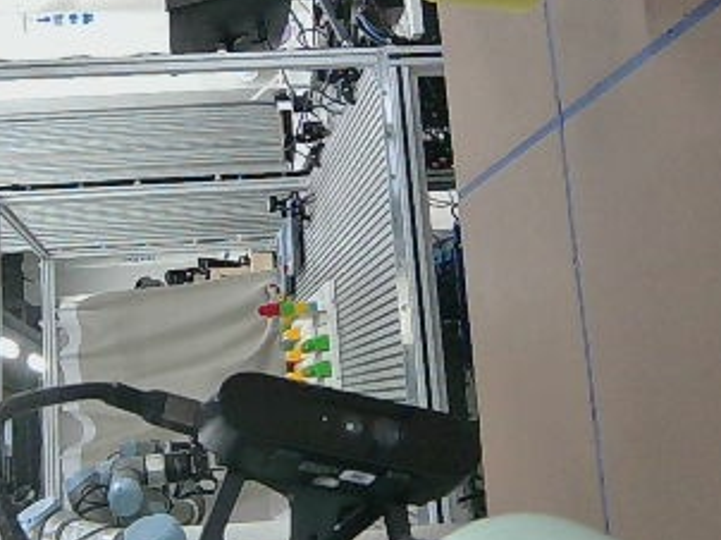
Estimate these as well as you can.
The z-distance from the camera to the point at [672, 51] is 0.801m.
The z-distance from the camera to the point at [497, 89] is 1.228m.
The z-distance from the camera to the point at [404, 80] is 2.108m.
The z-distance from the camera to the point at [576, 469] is 1.072m.
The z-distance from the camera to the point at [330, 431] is 0.345m.
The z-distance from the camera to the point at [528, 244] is 1.164m.
